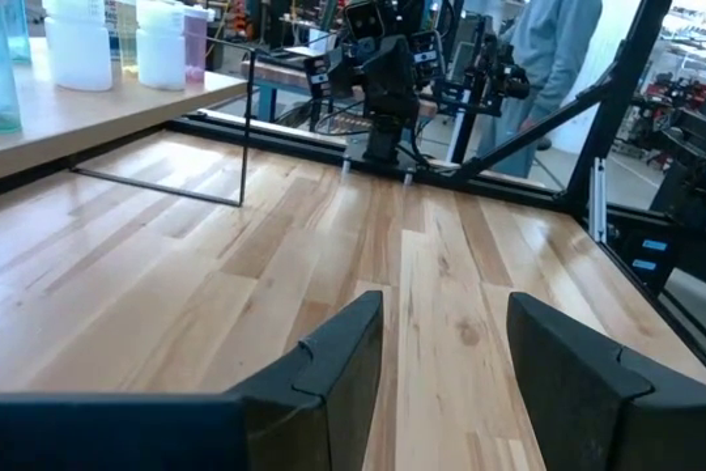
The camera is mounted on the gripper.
Tell me the up/down offset of the white bottle at 76,30 relative to the end effector's line of sight in the wrist image. Answer in metres. 0.090 up
If I want the fingers aimed exactly at the pink bottle at 198,25, how do I shift them without going forward (metres)? 0.204 left, then 0.106 up
In which direction and by how much should the end effector translate sideways to align with the white bottle at 76,30 (metres)? 0.233 left
